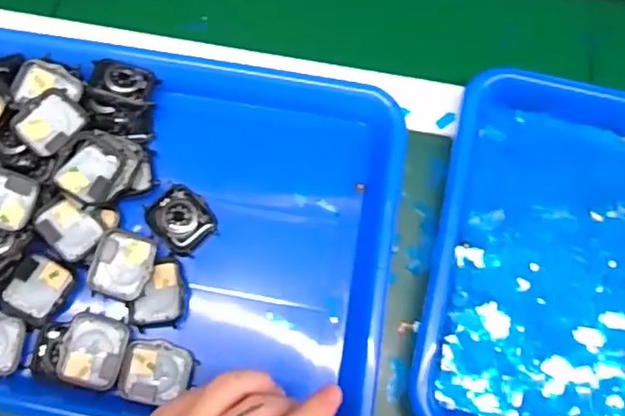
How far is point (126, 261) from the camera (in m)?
0.38
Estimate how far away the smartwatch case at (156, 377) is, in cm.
37.5
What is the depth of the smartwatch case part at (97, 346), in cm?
37.1
